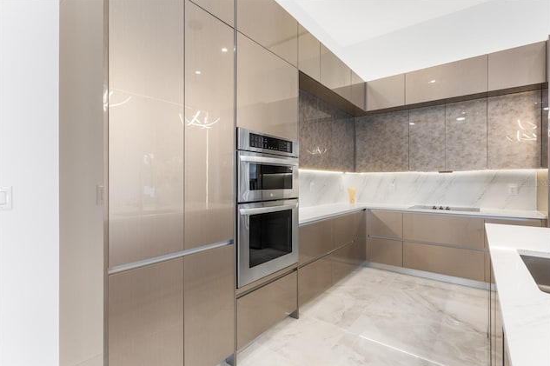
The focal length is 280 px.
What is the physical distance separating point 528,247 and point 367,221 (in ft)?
8.29

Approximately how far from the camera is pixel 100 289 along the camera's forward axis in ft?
4.11

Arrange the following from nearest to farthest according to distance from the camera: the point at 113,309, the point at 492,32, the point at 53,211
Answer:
the point at 113,309
the point at 53,211
the point at 492,32

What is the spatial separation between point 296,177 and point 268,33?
1166 millimetres

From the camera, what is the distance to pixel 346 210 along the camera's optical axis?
3317 mm

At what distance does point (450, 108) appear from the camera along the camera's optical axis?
368 cm

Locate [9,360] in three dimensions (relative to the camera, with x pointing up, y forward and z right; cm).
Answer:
(-89, 138, -133)

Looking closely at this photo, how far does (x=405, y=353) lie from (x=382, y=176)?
9.29ft

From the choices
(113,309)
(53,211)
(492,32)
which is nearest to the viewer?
(113,309)

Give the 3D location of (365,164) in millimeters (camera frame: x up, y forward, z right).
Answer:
(290, 4373, 1431)

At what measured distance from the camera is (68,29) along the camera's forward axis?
1498mm

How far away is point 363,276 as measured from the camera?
139 inches

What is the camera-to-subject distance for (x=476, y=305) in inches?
107

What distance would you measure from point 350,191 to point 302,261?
204 cm

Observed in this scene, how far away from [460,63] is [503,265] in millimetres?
3151

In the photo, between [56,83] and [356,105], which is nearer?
[56,83]

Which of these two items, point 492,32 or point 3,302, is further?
point 492,32

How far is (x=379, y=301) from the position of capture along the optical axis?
111 inches

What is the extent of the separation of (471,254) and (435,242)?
0.37 metres

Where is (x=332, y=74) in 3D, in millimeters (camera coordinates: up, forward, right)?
(1211, 3077, 638)

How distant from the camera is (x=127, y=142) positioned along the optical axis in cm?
124

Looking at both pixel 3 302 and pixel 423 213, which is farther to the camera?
pixel 423 213

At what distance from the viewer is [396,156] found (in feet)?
13.4
